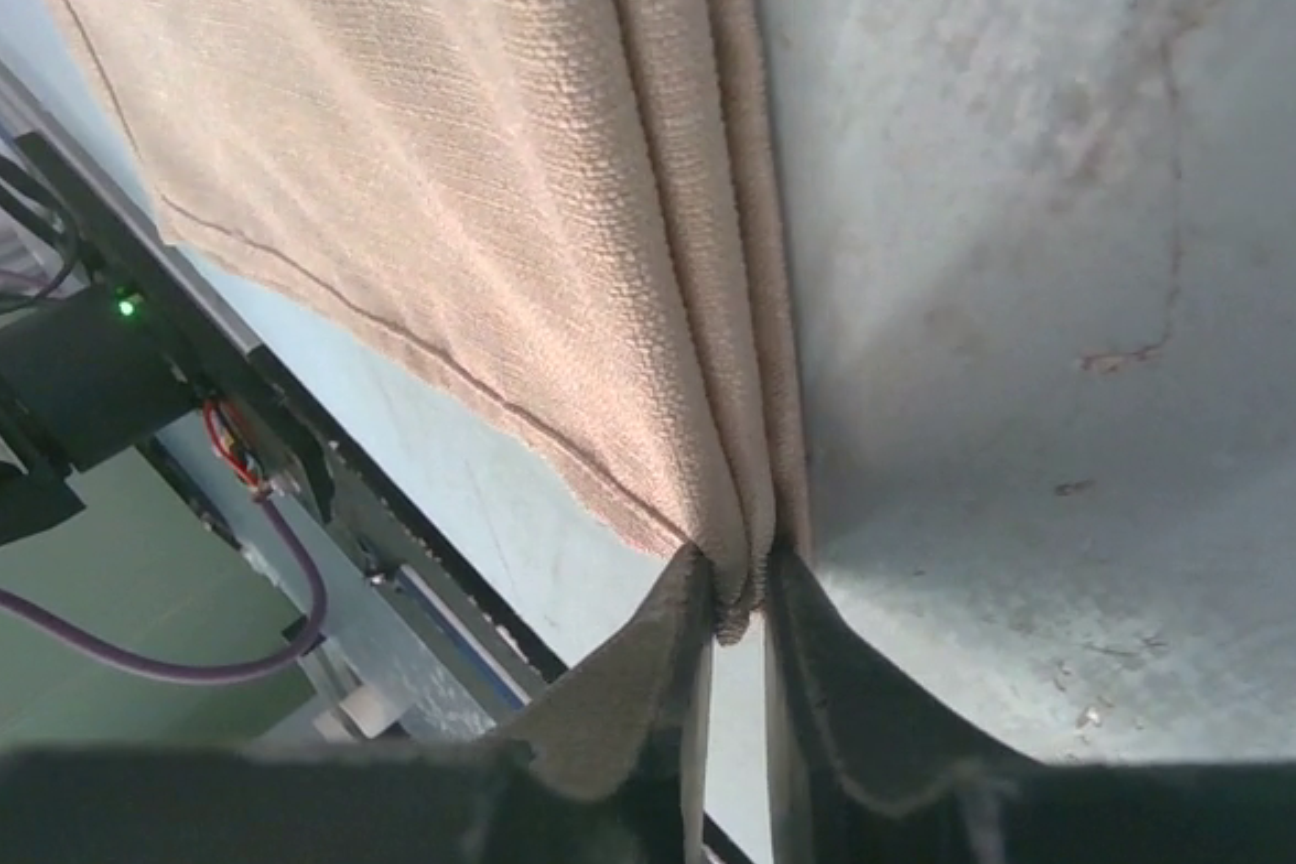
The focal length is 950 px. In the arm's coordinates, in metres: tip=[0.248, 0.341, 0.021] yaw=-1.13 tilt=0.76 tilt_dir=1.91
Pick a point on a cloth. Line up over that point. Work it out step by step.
Cloth: pixel (439, 109)
Where the gripper would land: (768, 534)
Error right in the picture ≈ -0.061 m
Error up in the picture ≈ 0.053 m
Picture right, in the arm's axes = (cos(yaw), sin(yaw)) = (cos(-1.13), sin(-1.13)) = (0.427, -0.904)
Picture up, in the arm's axes = (-sin(yaw), cos(yaw)) = (0.904, 0.427)
Move = error right × picture right + error up × picture up = -0.061 × (0.427, -0.904) + 0.053 × (0.904, 0.427) = (0.022, 0.078) m
Goal = tip + move = (0.248, 0.341) + (0.022, 0.078) = (0.270, 0.419) m
Distance to move = √(0.022² + 0.078²) = 0.081 m
Lined up to begin with (within 0.02 m)? 0.081 ≥ 0.02, so no
